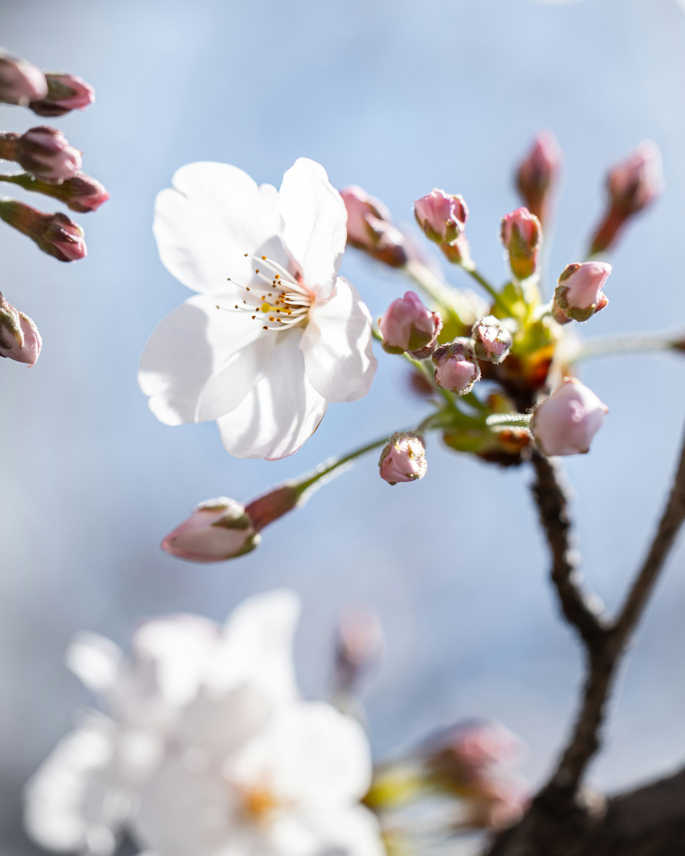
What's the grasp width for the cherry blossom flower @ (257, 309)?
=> 3.1 centimetres
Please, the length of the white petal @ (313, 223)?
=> 1.4 centimetres
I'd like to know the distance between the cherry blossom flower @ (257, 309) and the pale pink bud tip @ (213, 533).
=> 2.7 centimetres
